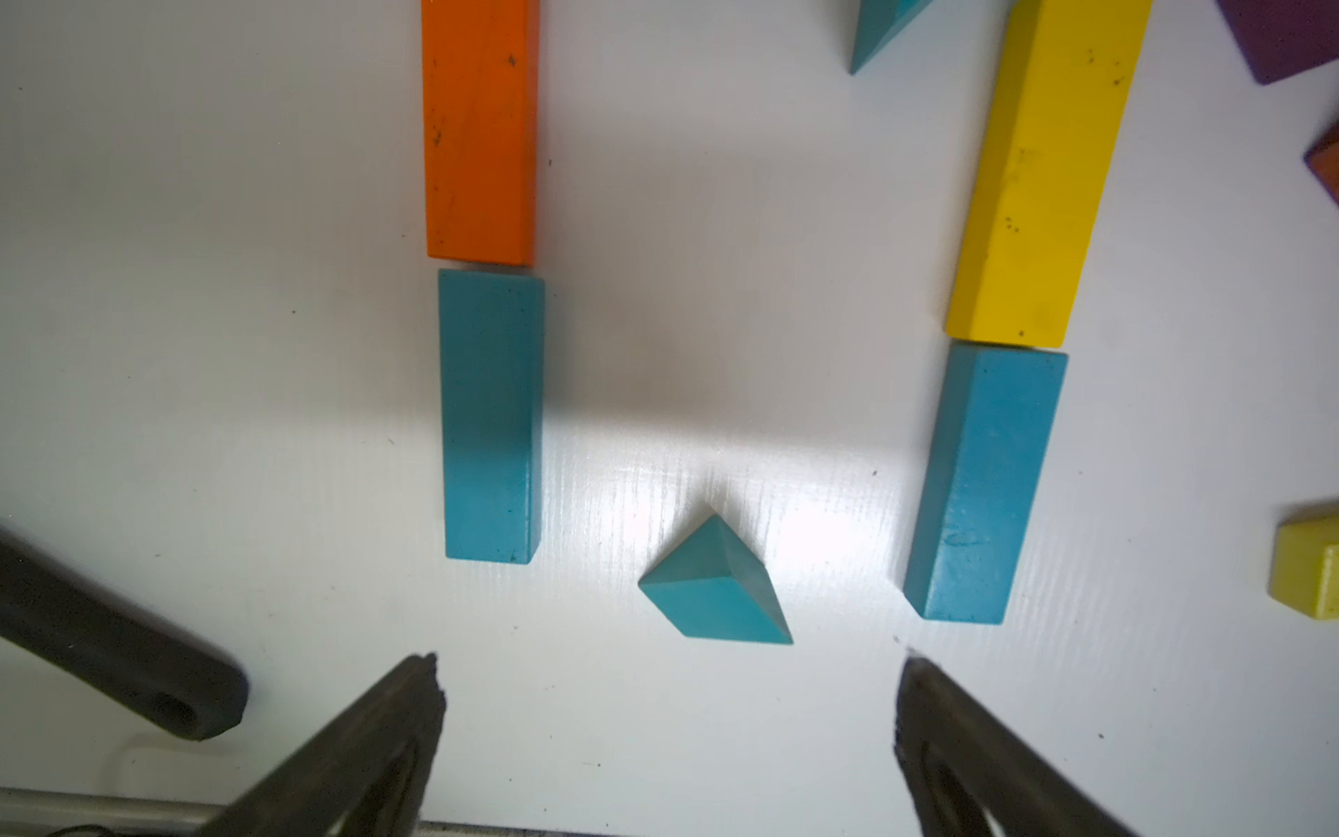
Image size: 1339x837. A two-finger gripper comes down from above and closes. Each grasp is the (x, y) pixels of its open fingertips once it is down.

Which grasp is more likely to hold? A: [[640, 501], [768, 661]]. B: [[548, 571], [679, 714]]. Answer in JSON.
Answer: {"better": "A", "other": "misses"}

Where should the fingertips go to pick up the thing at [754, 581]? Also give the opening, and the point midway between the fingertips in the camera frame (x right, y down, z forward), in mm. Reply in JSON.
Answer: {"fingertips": [[663, 510], [748, 653]], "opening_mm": 61, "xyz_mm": [14, 56, 166]}

